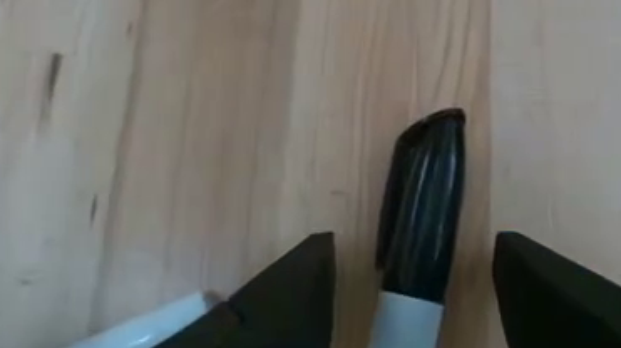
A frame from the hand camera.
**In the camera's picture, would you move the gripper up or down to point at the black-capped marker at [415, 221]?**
up

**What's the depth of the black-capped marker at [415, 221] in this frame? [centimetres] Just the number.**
9.1

